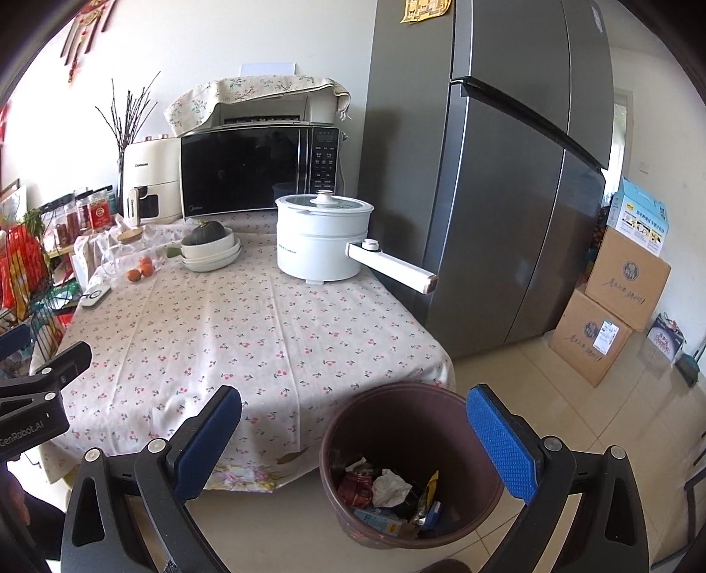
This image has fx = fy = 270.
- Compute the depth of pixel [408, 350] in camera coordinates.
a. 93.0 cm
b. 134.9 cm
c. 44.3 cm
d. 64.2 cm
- c
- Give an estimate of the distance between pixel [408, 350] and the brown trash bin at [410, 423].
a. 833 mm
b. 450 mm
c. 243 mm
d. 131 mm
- d
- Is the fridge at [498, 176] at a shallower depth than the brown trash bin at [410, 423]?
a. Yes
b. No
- b
